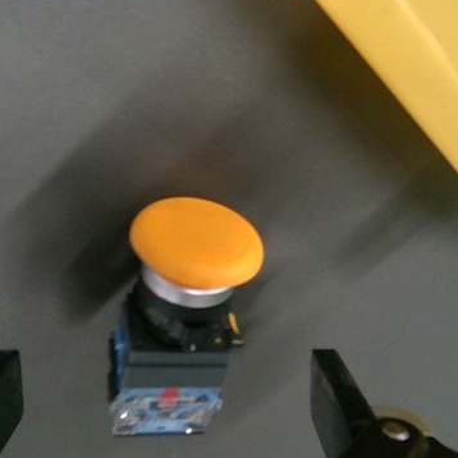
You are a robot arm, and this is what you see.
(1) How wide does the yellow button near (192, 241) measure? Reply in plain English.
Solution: 0.038 m, roughly.
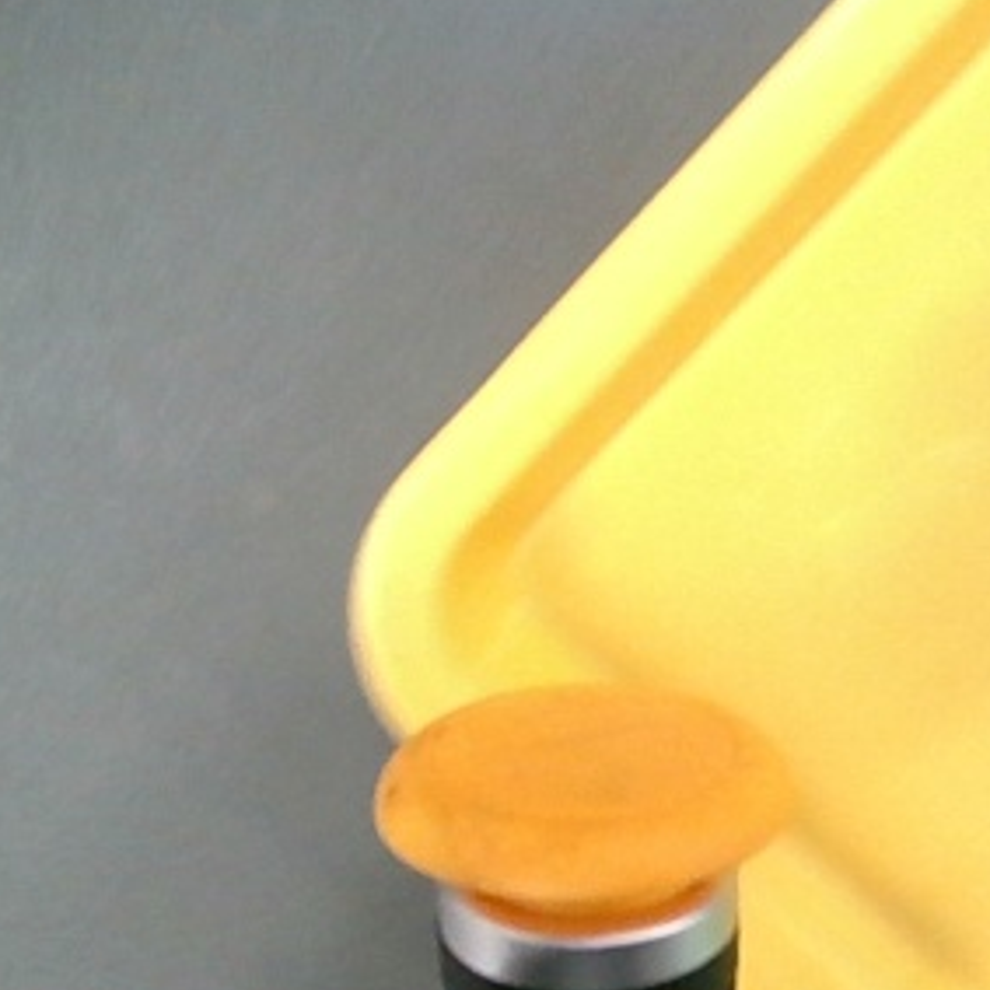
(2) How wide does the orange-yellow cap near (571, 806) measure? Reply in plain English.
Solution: 0.038 m, roughly.
